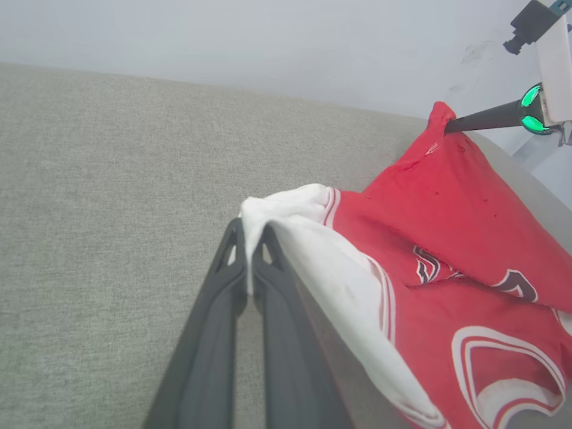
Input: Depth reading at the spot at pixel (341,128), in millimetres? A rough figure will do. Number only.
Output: 416
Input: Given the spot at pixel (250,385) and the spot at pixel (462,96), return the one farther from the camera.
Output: spot at pixel (462,96)
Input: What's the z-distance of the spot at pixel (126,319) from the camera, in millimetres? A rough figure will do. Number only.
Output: 168
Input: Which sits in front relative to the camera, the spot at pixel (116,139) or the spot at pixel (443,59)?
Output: spot at pixel (116,139)
